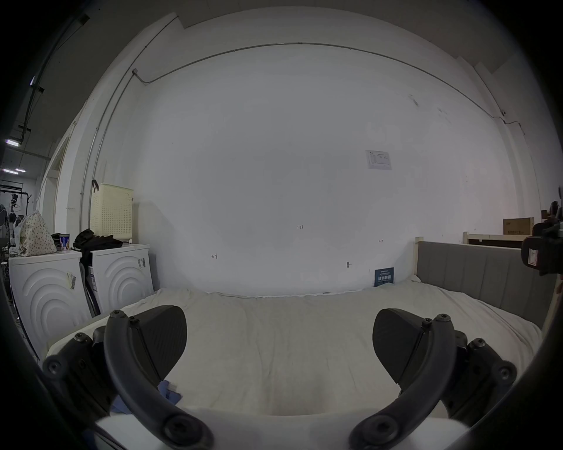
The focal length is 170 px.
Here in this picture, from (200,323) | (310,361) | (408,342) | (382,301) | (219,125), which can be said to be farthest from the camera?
(219,125)

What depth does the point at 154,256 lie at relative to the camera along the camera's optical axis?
120.5 cm

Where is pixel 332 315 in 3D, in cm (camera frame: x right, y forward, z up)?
(25.4, 73.4, -44.6)

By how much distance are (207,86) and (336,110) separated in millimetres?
1303

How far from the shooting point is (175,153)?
3.965 feet

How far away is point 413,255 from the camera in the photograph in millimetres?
1060

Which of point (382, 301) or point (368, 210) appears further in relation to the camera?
point (368, 210)

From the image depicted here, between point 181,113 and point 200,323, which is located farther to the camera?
point 181,113

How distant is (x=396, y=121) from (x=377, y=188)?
30.54 inches

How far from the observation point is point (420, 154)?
109.5 centimetres

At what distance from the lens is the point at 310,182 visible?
1143 millimetres

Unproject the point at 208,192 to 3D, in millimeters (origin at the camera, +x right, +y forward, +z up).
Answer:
(-564, 1182, 257)

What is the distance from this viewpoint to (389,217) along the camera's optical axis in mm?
1107

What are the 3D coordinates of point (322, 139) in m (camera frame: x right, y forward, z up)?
(0.310, 1.144, 0.663)

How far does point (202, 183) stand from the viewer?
1.186 m

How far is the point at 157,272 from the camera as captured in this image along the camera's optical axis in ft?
3.933

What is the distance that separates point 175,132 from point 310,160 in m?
1.290

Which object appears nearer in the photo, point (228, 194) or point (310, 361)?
point (310, 361)

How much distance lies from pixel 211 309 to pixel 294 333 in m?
0.488

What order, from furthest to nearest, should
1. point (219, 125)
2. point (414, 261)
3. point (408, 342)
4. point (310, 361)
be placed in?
1. point (219, 125)
2. point (414, 261)
3. point (310, 361)
4. point (408, 342)

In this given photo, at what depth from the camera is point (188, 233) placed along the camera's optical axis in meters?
1.188

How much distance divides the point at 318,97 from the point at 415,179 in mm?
1096

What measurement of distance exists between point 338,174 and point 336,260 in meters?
0.625
